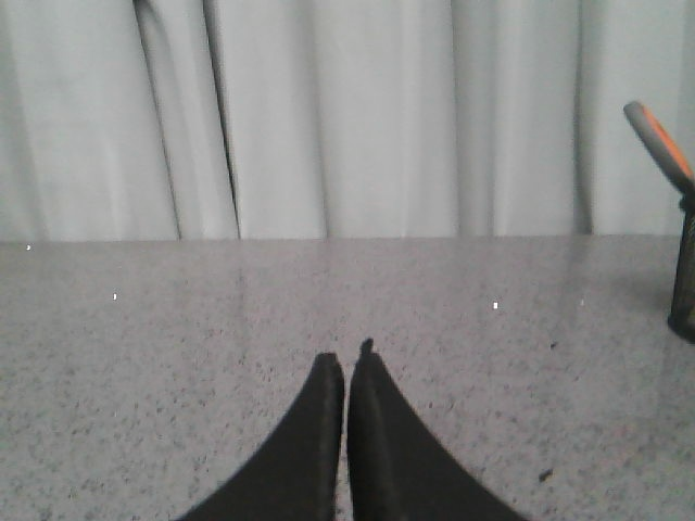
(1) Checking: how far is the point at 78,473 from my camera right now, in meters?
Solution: 0.270m
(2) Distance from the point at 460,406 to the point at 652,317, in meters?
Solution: 0.202m
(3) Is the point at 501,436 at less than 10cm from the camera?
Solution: No
